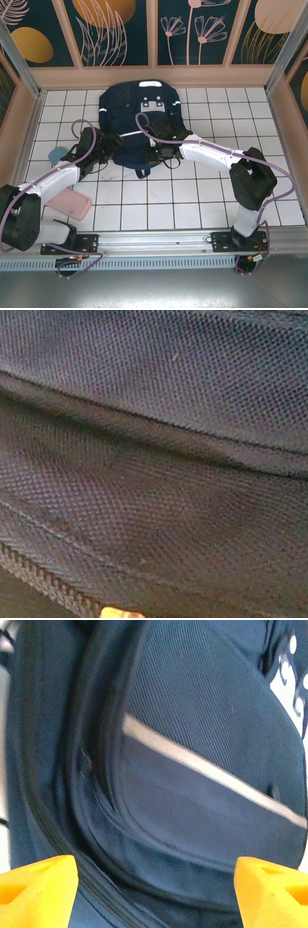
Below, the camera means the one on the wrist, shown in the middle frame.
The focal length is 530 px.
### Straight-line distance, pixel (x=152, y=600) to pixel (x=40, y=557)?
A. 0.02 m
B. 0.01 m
A

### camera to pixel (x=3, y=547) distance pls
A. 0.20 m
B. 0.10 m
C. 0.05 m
B

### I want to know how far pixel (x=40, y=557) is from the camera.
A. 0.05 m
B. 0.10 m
B

